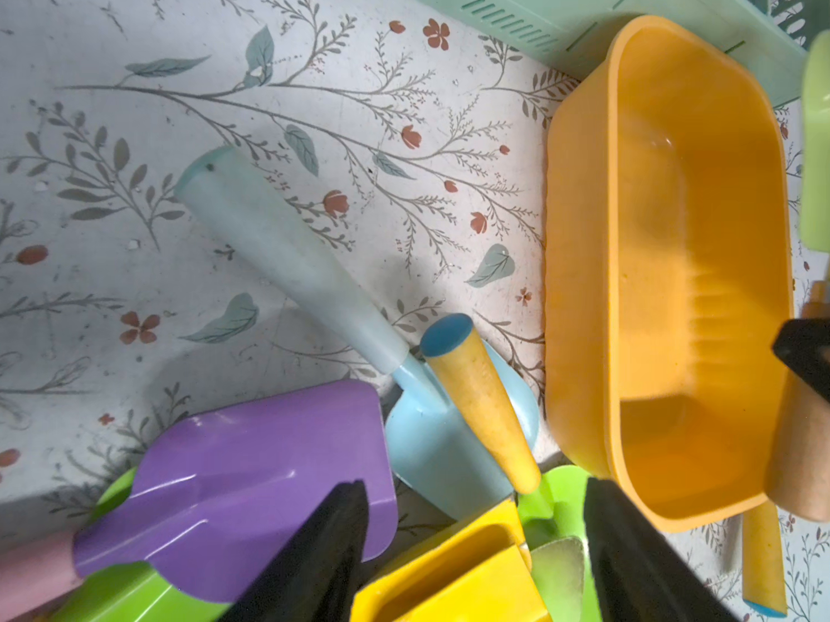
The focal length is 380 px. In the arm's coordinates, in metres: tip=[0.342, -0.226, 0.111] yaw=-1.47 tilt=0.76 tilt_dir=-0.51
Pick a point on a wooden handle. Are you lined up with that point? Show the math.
Wooden handle: pixel (814, 432)
Going straight down, the gripper lands at: (392, 438)
Error right in the image ≈ 0.152 m
Error up in the image ≈ 0.002 m
Image right, in the arm's axes = (cos(yaw), sin(yaw)) = (cos(-1.47), sin(-1.47)) = (0.101, -0.995)
Image up, in the arm's axes = (-sin(yaw), cos(yaw)) = (0.995, 0.101)
Move = error right × image right + error up × image up = 0.152 × (0.101, -0.995) + 0.002 × (0.995, 0.101) = (0.017, -0.151) m
Target = tip + move = (0.342, -0.226) + (0.017, -0.151) = (0.359, -0.377) m
Length of the move = √(0.017² + (-0.151)²) = 0.152 m
Lined up (within 0.02 m)? 0.152 ≥ 0.02, so no
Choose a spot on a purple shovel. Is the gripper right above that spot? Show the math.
Purple shovel: pixel (239, 472)
Going straight down, the gripper lands at: (392, 438)
Error right in the image ≈ -0.053 m
Error up in the image ≈ -0.007 m
Image right, in the arm's axes = (cos(yaw), sin(yaw)) = (cos(-1.47), sin(-1.47)) = (0.101, -0.995)
Image up, in the arm's axes = (-sin(yaw), cos(yaw)) = (0.995, 0.101)
Move = error right × image right + error up × image up = -0.053 × (0.101, -0.995) + (-0.007) × (0.995, 0.101) = (-0.012, 0.052) m
Target = tip + move = (0.342, -0.226) + (-0.012, 0.052) = (0.330, -0.174) m
Length of the move = √((-0.012)² + 0.052²) = 0.053 m
Lined up (within 0.02 m)? 0.053 ≥ 0.02, so no
